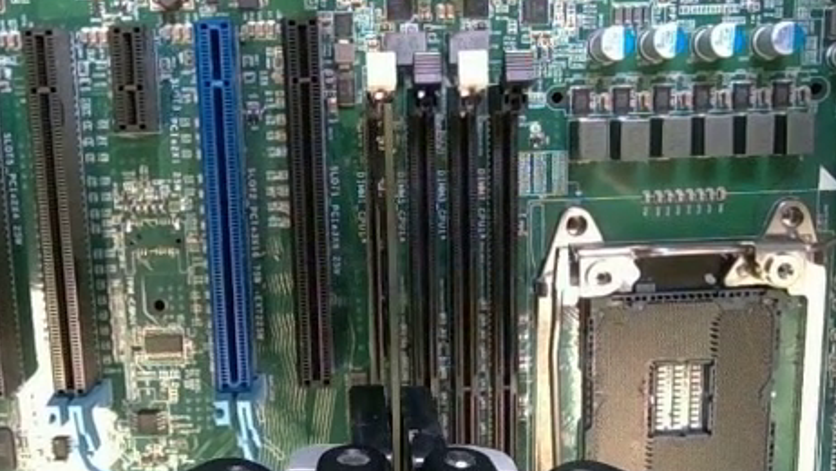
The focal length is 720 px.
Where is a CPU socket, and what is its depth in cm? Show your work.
Position in the image: (681, 384)
Endpoints: (538, 342), (823, 355)
Span in pixels = √((823 - 538)² + (355 - 342)²) = 285 px
Physical span ≈ 7.7 cm
Distance = focal length · physical span / span in pixels = 720 · 7.7 / 285 = 19.5 cm
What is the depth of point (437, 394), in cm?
18.5
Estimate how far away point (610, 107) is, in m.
0.18
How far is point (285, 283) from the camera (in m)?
0.18
